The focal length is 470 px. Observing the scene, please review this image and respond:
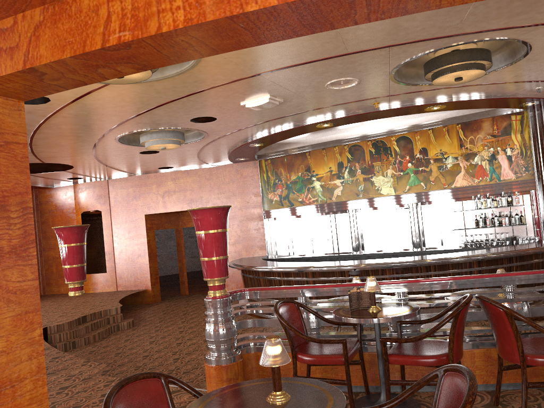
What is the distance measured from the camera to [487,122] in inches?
372

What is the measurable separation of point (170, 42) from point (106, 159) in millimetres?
9419

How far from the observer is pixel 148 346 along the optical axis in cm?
787

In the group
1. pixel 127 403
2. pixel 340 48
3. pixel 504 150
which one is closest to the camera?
pixel 127 403

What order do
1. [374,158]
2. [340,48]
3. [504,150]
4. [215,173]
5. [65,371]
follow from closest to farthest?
[340,48] → [65,371] → [504,150] → [374,158] → [215,173]

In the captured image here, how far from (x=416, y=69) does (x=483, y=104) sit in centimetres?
226

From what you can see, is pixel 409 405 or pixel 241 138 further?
pixel 241 138

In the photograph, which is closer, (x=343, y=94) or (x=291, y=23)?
(x=291, y=23)

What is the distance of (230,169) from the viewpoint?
41.1 ft

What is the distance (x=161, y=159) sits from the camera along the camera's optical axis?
11.1m

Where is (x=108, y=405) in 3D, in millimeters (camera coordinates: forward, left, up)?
(1852, 644, -767)

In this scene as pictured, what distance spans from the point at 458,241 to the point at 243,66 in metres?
6.81

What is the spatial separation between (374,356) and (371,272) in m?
4.08

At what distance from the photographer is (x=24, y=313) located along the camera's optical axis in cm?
192

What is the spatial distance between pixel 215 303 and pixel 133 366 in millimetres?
3502

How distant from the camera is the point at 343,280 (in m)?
8.02

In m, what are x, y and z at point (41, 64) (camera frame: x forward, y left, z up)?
(1.63, 0.80, 0.51)

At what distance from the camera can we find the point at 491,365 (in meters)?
3.62

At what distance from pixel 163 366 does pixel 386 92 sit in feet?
16.7

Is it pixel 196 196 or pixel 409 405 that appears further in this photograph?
pixel 196 196

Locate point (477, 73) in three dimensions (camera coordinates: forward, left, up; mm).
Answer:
(5781, -2526, 1687)

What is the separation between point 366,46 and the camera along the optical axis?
4.98 metres

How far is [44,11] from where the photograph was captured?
5.32 ft
